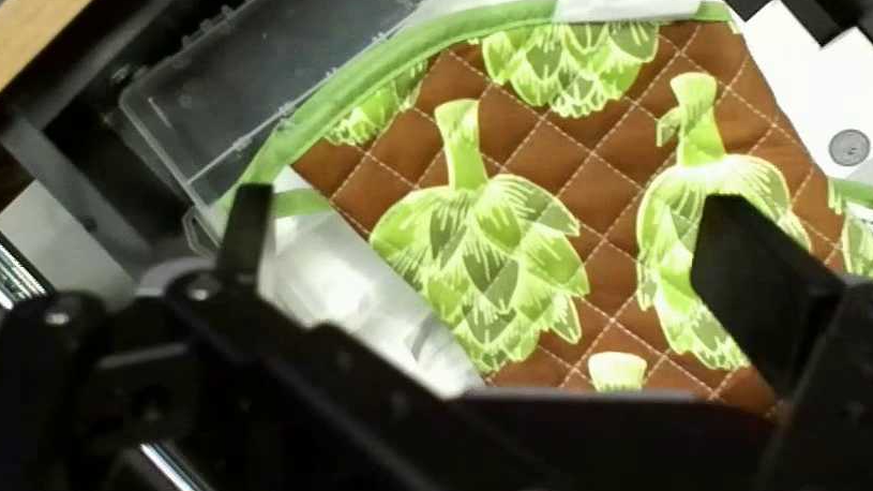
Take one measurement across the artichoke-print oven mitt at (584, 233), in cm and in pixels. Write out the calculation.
Physical size ≈ 13.6 cm
Opposite edges: (469, 355), (749, 59)
Apparent size = √((749 − 469)² + (355 − 59)²) = 407 px
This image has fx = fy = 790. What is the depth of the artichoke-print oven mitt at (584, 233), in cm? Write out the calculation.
Distance = focal length × physical size / apparent size = 790 × 13.6 / 407 = 26.4 cm
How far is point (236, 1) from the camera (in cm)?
31.7
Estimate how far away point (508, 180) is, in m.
0.266
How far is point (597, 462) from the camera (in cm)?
8.5
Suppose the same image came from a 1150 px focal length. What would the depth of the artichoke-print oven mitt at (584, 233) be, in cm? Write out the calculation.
Distance = focal length × physical size / apparent size = 1150 × 13.6 / 407 = 38.4 cm
